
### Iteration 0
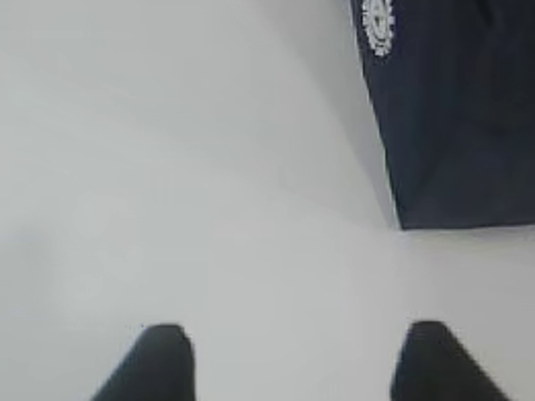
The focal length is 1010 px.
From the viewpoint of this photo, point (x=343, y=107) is 44.9cm away.
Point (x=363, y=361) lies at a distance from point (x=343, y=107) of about 11.9cm.
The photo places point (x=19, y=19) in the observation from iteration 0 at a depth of 48.0cm.

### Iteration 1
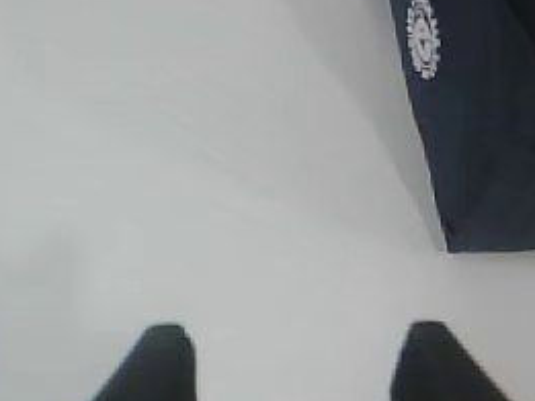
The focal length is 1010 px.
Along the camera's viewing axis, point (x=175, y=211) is 43.4cm out.

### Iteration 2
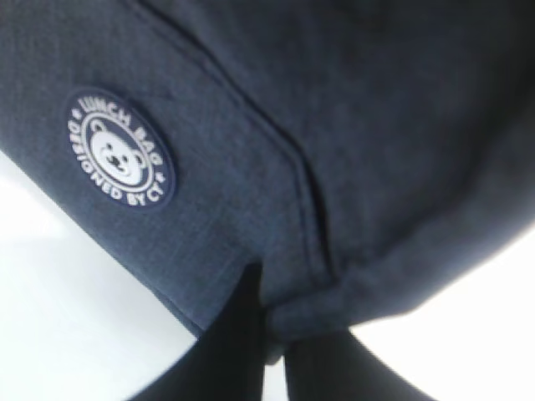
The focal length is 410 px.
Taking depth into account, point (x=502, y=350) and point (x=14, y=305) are 21.6cm apart.
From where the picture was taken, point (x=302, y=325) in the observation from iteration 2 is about 8.5cm away.
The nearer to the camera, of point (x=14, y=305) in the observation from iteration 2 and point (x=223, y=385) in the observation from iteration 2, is point (x=223, y=385) in the observation from iteration 2.

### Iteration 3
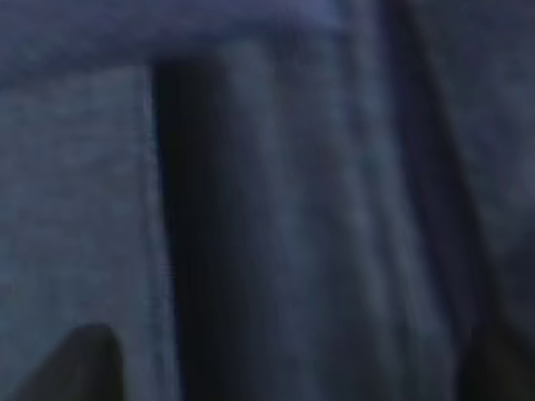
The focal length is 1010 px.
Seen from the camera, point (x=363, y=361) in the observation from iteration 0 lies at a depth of 38.8cm.
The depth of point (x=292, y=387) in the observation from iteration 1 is 39.0cm.
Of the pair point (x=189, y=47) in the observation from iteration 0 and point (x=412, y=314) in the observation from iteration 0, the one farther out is point (x=189, y=47) in the observation from iteration 0.
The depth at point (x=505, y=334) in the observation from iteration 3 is 11.4cm.
